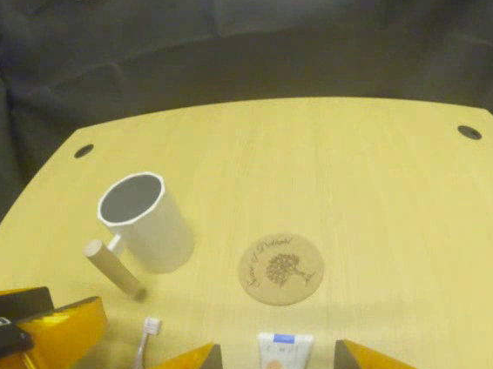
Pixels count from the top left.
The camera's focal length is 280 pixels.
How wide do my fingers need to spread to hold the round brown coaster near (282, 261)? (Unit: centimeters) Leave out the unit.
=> 9
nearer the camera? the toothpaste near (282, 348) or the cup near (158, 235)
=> toothpaste
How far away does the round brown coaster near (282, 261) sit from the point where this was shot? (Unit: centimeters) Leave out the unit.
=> 31
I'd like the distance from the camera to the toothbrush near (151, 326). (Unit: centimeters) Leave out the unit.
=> 24
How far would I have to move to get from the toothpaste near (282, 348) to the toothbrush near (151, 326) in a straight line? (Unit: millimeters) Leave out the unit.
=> 138
